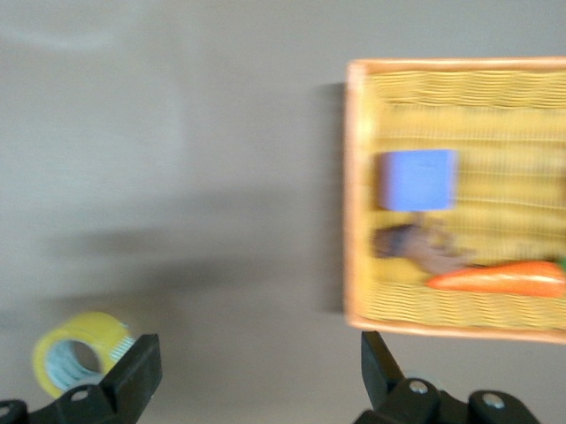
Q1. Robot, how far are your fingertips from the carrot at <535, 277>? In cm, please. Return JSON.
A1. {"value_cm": 36.7}

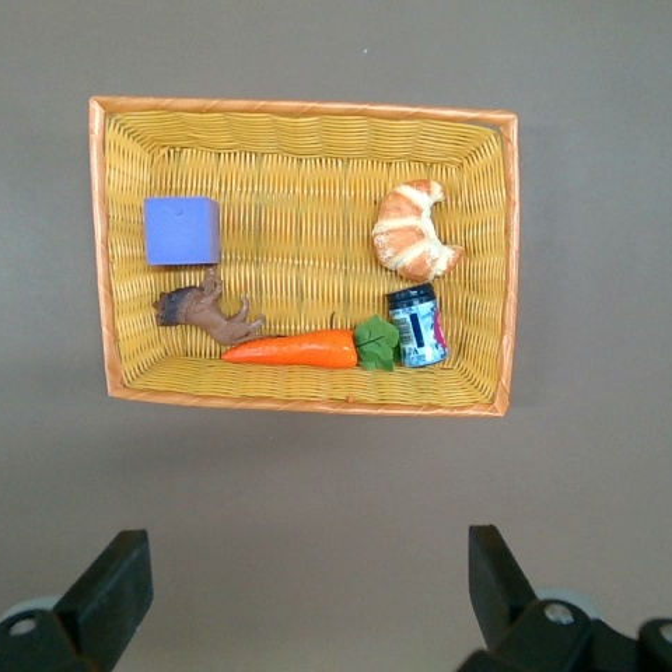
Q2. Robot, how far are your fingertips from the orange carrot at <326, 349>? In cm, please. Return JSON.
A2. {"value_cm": 38.8}

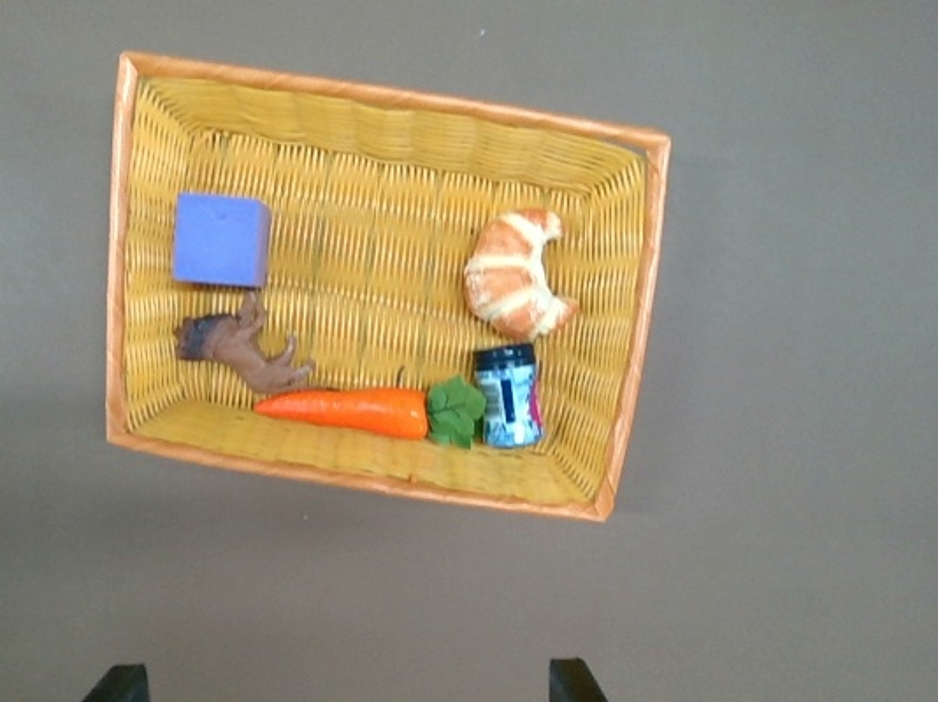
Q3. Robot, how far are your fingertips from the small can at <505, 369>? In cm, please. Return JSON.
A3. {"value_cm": 38.1}

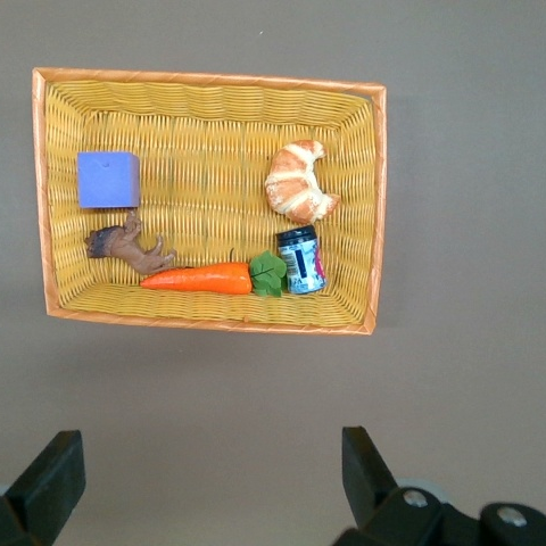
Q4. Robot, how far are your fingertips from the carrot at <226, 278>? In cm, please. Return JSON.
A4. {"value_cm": 38.3}

